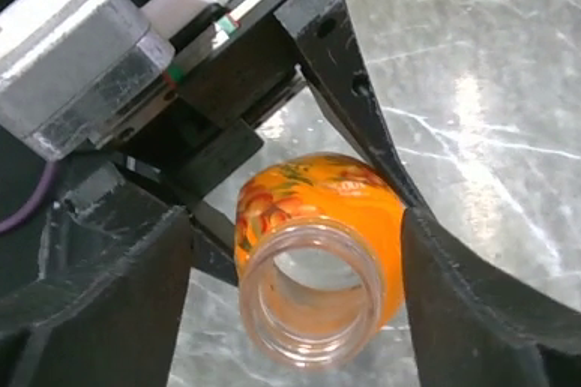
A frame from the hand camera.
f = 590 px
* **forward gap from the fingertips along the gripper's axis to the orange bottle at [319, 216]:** 1 inch
